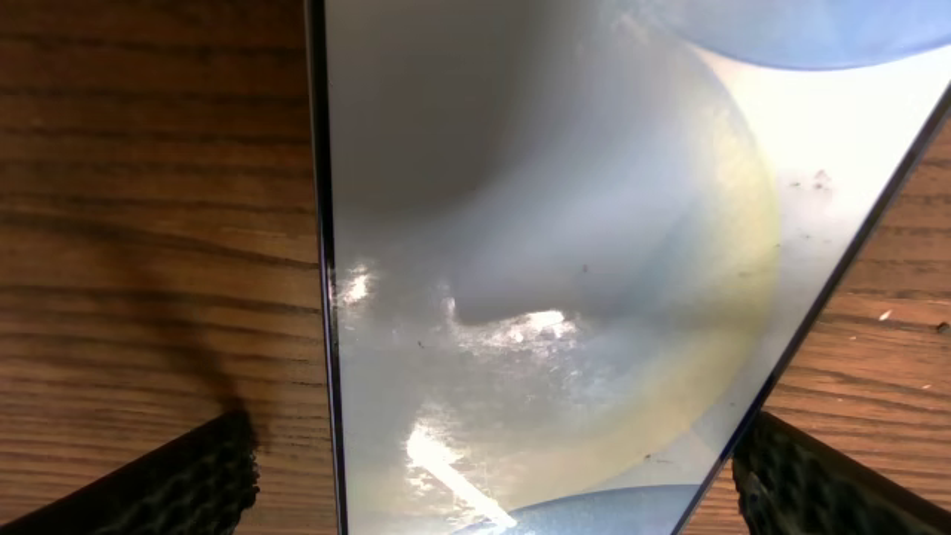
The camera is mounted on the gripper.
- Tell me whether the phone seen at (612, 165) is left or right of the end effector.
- right
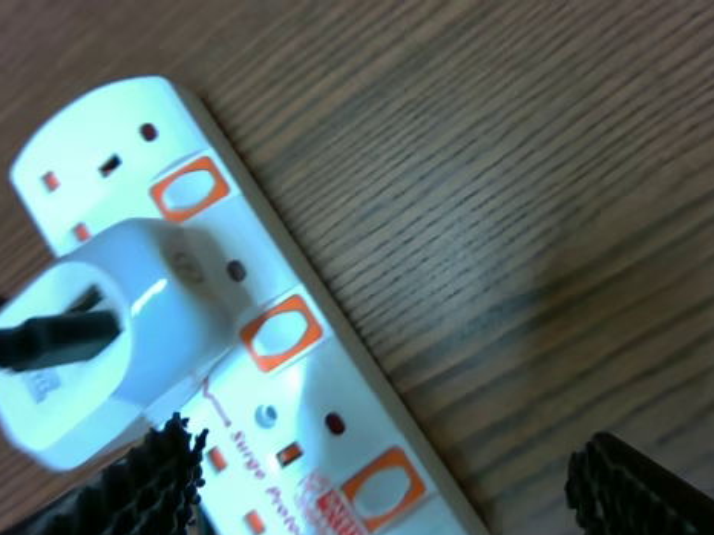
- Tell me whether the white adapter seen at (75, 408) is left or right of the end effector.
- left
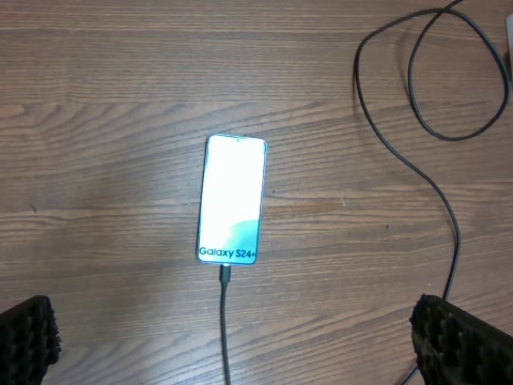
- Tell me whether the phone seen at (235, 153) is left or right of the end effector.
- right
